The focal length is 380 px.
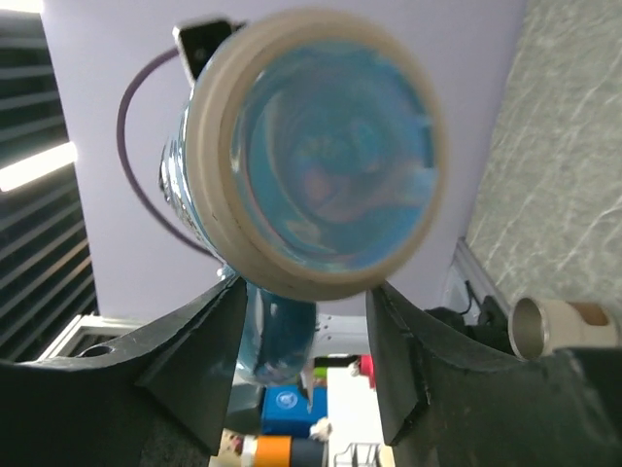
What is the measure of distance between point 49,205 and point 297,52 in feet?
10.851

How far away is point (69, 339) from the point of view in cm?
93.0

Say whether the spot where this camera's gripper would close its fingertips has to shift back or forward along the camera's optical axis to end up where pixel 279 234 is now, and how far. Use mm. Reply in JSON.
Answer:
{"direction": "back", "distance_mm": 44}

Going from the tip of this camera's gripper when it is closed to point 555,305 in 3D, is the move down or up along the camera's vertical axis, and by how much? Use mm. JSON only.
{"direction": "down", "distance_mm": 64}

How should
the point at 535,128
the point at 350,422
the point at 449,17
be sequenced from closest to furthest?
the point at 535,128
the point at 449,17
the point at 350,422

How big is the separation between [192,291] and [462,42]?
798 millimetres

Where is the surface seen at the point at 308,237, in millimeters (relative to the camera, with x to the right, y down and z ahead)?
(-3, 2, 110)

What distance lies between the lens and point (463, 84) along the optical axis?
0.720m

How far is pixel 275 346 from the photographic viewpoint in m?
0.135

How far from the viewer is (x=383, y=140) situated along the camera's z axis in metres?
0.116

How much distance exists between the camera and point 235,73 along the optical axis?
9.1 cm

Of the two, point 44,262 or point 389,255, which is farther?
point 44,262

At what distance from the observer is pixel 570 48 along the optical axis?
0.521 metres

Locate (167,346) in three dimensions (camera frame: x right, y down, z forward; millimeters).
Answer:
(-31, 24, 78)

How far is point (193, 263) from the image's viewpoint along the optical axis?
910 mm

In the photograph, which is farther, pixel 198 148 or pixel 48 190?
pixel 48 190

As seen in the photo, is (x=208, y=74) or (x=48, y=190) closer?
(x=208, y=74)

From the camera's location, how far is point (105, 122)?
76.9 cm

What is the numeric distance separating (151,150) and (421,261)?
0.646 m

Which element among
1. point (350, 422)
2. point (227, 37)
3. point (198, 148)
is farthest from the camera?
point (350, 422)

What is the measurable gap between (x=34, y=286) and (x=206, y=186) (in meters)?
3.248

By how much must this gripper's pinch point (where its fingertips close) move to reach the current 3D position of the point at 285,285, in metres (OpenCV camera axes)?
(-0.004, -0.004, -0.045)

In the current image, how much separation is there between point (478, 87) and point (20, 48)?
10.048 ft

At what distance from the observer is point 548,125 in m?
0.561

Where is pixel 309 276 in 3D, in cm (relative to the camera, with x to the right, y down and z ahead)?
(-0.2, 1.2, 10.4)

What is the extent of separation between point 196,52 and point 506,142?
0.588m

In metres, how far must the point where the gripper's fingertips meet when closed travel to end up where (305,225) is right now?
0.043
